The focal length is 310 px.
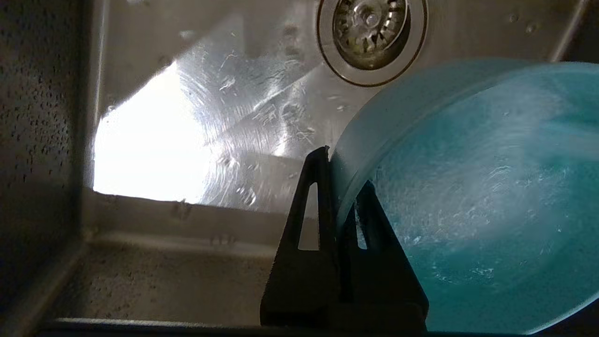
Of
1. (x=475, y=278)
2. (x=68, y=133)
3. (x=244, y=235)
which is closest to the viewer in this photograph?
(x=475, y=278)

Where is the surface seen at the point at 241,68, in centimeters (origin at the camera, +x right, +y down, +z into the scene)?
(-5.7, -10.0, 29.4)

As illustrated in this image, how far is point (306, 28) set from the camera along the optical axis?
0.30 m

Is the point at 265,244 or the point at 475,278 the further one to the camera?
the point at 265,244

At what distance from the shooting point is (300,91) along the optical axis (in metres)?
0.31

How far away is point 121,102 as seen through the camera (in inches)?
10.93

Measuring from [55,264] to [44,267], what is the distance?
12 millimetres

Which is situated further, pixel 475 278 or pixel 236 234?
pixel 236 234

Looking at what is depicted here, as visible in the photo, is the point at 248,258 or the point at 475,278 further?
the point at 248,258

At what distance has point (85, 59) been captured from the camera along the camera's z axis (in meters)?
0.26

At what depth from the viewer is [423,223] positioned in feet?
0.54

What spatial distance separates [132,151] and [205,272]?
0.457ft

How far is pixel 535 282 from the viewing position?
154 millimetres

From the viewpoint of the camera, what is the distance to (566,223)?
14.9 cm

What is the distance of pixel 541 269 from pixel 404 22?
10.15 inches

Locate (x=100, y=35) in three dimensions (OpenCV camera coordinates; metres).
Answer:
(-0.170, -0.116, 0.255)

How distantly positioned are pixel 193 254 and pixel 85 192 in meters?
0.12

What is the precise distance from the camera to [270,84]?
1.002 feet

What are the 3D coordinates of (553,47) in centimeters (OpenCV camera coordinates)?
(28.8, -14.1, 34.2)

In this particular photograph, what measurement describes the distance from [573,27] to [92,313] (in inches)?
21.46

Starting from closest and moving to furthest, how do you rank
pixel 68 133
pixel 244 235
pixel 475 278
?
pixel 475 278, pixel 68 133, pixel 244 235

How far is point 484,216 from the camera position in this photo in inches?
6.41

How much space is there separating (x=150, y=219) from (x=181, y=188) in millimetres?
46
